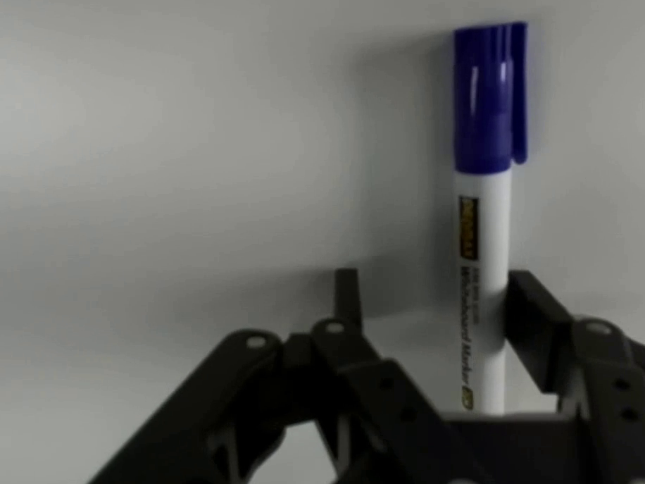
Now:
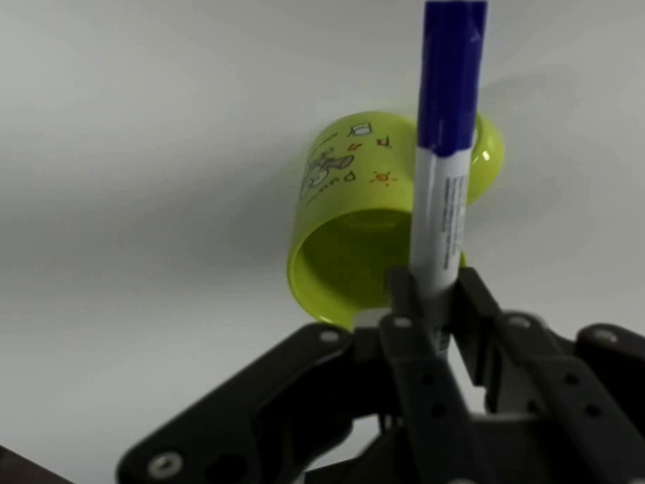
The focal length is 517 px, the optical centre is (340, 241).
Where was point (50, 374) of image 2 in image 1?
out of view
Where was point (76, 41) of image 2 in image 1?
out of view
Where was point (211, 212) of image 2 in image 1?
out of view
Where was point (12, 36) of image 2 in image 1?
out of view
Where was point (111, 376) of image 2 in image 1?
out of view
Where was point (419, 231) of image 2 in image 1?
moved
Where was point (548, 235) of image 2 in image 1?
out of view
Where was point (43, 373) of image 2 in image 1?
out of view
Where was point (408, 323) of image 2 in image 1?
on the gripper
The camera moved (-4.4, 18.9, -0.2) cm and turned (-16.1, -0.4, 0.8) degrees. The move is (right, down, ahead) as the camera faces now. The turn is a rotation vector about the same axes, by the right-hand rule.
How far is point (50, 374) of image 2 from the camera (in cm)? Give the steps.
Same point in image 1: out of view, so can't triangulate
Depth by eye ≈ 46.3 cm
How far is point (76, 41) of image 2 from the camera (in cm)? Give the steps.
Same point in image 1: out of view, so can't triangulate
Depth by eye ≈ 27.4 cm
